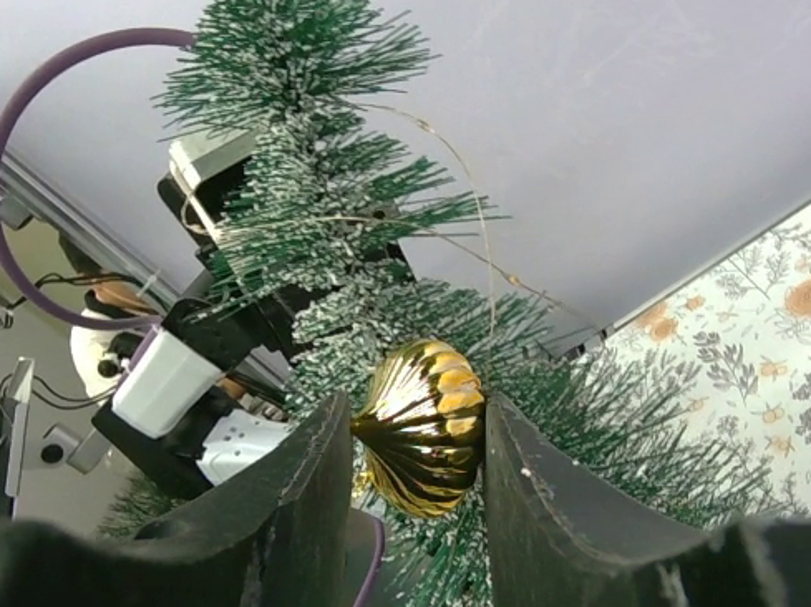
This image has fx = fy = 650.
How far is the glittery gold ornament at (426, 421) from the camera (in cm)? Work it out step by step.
Actual size ≈ 3.5 cm
Endpoints: (391, 503), (457, 351)
Size in the image = √((457 - 391)² + (503 - 351)²) = 166 px
Depth = focal length × actual size / size in the image = 650 × 3.5 / 166 = 13.7 cm
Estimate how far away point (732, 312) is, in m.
0.58
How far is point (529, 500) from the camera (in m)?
0.09
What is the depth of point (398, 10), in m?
0.63
